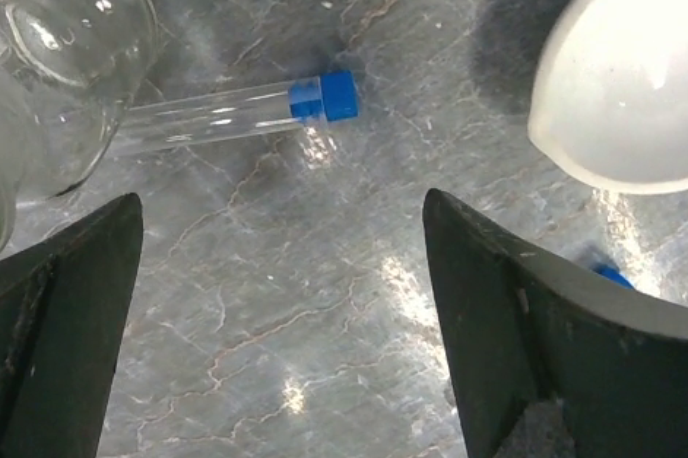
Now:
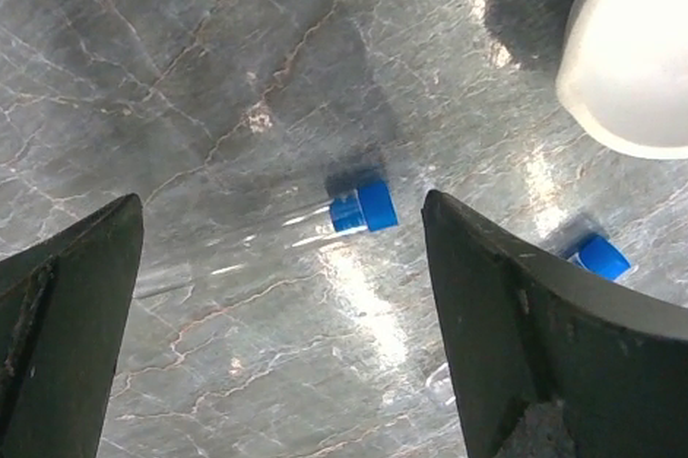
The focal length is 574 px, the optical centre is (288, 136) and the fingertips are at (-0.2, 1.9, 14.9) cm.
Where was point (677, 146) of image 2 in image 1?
[660, 181]
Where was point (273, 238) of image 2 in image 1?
[293, 272]
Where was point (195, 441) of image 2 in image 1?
out of view
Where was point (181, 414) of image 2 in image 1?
[222, 439]
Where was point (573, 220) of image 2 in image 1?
[581, 254]
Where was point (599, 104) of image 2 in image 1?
[575, 145]
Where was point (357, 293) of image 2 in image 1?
[377, 324]
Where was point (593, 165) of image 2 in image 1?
[593, 201]
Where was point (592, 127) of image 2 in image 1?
[570, 167]
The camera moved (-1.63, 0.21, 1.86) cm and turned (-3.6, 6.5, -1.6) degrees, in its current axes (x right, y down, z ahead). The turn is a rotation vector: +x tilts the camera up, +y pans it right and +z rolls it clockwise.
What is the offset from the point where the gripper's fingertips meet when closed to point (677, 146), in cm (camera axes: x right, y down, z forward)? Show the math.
Same point in image 1: (660, 181)
Lens distortion: small
Without the rotation = (660, 181) rotated by (3.6, -6.5, 1.6) degrees = (572, 152)
Shift in x = 572 − 677 = -105 px
Pixels from centre = 572 − 288 = 284 px
Depth = (focal length × move right − pixels from centre × move ahead) / shift = (574 × (-1.63) − 284 × 1.86) / (-105) = (-935.62 − 528.24) / (-105) = -1463.86 / (-105) = 13.9 cm
Right of the camera = (x − centre x) × depth / focal length = (677 − 288) × 13.9 / 574 = 9.4 cm
Down from the camera = (y − centre y) × depth / focal length = (146 − 136) × 13.9 / 574 = 0.2 cm
From the fingertips = (right, down, depth) − fingertips = (9.4, 0.2, 13.9) − (-0.2, 1.9, 14.9) = (9.6, -1.7, -1.0) cm
Between the fingers? no
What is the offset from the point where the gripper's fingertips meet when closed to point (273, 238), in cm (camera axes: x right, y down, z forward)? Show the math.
Same point in image 1: (293, 272)
Lens distortion: small
Without the rotation = (293, 272) rotated by (3.6, -6.5, 1.6) degrees = (225, 234)
Shift in x = 225 − 273 = -48 px
Pixels from centre = 225 − 288 = -63 px
Depth = (focal length × move right − pixels from centre × move ahead) / shift = (574 × (-1.63) − (-63) × 1.86) / (-48) = (-935.62 − (-117.18)) / (-48) = -818.44 / (-48) = 17.1 cm
Right of the camera = (x − centre x) × depth / focal length = (273 − 288) × 17.1 / 574 = -0.4 cm
Down from the camera = (y − centre y) × depth / focal length = (238 − 136) × 17.1 / 574 = 3.0 cm
From the fingertips = (right, down, depth) − fingertips = (-0.4, 3.0, 17.1) − (-0.2, 1.9, 14.9) = (-0.2, 1.1, 2.2) cm
Between the fingers? no
